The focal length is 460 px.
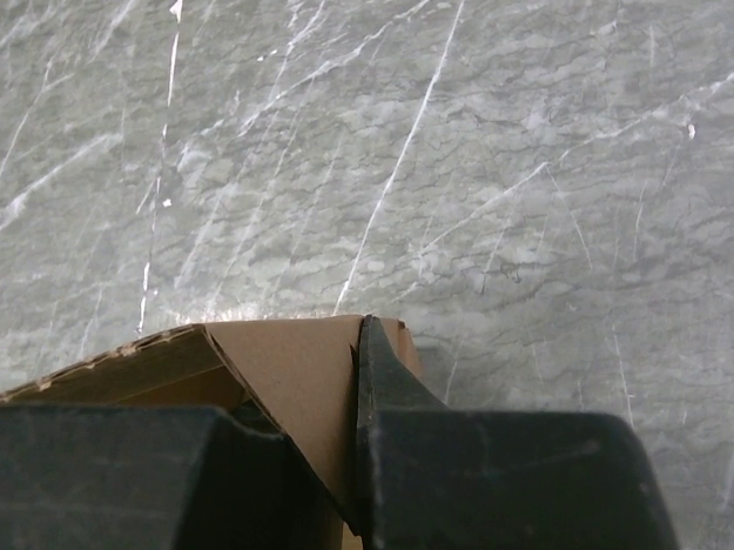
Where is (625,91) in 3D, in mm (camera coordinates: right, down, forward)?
(156, -111, 273)

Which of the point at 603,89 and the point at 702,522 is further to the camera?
the point at 603,89

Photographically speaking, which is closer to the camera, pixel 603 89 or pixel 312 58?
pixel 603 89

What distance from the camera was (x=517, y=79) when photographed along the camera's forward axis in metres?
0.29

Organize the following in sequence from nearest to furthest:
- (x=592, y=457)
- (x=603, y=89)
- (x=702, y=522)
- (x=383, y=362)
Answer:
(x=592, y=457) → (x=383, y=362) → (x=702, y=522) → (x=603, y=89)

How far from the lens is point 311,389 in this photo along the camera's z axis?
0.09 m

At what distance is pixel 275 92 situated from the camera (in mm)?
318

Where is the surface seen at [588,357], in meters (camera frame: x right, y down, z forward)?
(0.118, 0.044, 0.243)

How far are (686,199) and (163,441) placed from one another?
297 mm

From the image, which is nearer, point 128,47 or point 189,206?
point 189,206

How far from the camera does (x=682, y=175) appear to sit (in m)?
0.26

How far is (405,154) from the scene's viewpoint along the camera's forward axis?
28.9 centimetres

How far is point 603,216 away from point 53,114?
0.39 meters

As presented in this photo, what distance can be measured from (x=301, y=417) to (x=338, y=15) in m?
0.32

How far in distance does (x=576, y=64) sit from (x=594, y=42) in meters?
0.02

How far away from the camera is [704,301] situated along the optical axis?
0.785 feet

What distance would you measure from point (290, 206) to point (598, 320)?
193 millimetres

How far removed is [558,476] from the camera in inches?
1.20

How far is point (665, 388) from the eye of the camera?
233 mm

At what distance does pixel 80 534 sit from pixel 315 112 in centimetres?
30.6

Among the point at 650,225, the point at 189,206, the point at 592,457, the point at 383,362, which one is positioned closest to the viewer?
the point at 592,457

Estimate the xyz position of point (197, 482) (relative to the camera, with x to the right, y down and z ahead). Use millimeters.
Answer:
(-13, 16, 36)

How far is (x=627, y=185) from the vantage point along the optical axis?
0.26m
